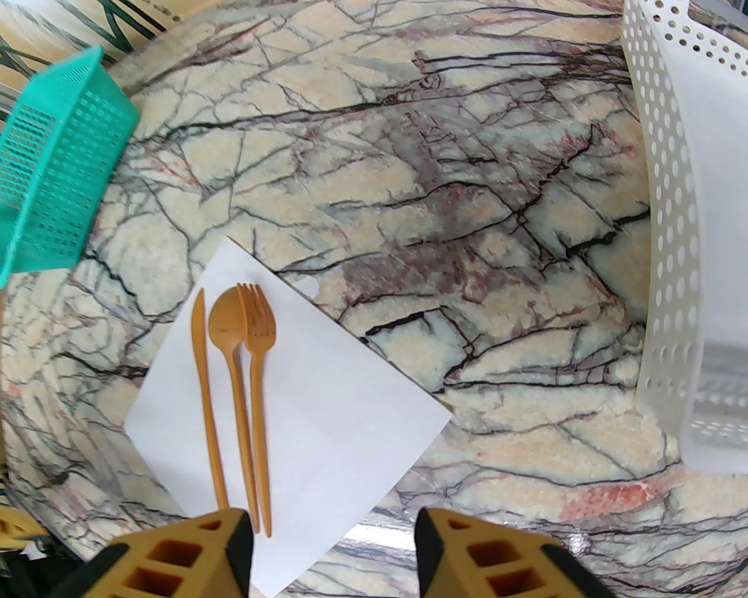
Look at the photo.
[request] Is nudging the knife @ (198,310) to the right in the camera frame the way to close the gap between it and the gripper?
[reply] yes
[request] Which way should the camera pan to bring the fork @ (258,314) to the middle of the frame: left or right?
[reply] left
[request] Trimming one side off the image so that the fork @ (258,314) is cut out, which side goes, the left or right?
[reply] left
